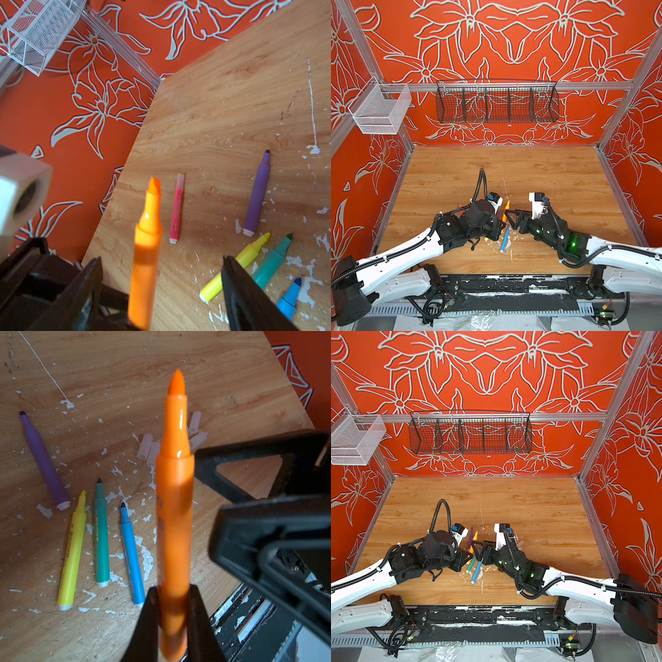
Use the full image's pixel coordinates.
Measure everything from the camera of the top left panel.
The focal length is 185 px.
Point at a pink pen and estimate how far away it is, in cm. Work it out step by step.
Position in the image: (176, 209)
Endpoints: (173, 244), (182, 174)
Span in pixels = sqrt((182 - 173)^2 + (244 - 174)^2) = 71 px
Actual span: about 13.6 cm
Distance = focal length * actual span / span in pixels = 185 * 13.6 / 71 = 35.4 cm
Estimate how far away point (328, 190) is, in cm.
21.6
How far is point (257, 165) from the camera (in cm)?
29.5
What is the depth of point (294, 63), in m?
0.331
